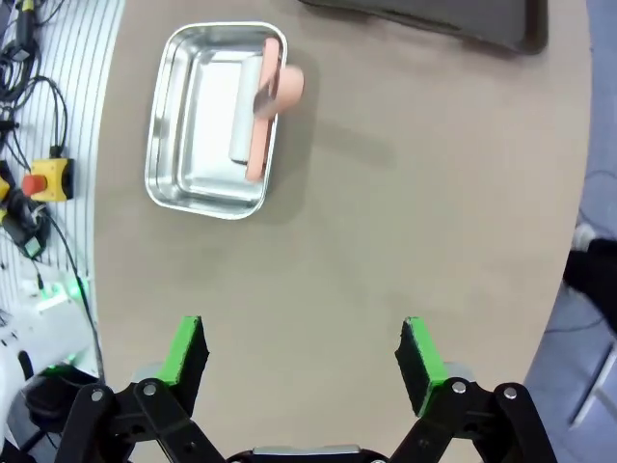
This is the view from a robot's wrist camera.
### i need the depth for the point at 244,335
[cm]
~40.0 centimeters.

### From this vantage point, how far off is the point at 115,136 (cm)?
~37.0 centimeters.

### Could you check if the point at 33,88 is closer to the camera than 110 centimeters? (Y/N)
Y.

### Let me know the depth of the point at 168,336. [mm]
~414 millimeters.

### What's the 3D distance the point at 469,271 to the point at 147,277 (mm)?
~380 millimeters.

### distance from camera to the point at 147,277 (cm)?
~40.0 centimeters.

